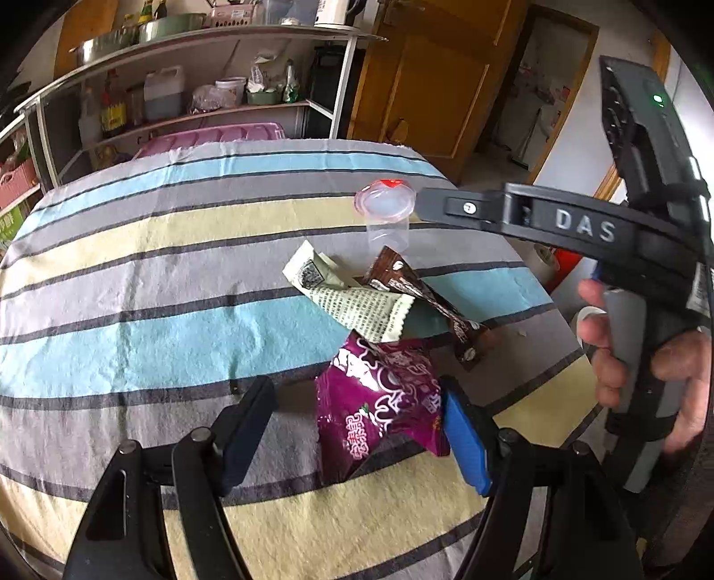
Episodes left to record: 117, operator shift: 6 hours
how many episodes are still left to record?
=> 117 episodes
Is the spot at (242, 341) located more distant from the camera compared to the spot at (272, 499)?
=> yes
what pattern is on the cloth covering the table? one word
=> Striped
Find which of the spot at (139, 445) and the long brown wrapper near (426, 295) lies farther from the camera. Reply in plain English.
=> The long brown wrapper near (426, 295), by depth.
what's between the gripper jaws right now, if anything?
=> A shiny purple wrapped packet with white printing is between the jaws.
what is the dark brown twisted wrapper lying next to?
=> It is lying on the cloth next to the pale printed wrapper.
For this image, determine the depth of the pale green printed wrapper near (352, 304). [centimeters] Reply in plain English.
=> It's 14.7 cm away.
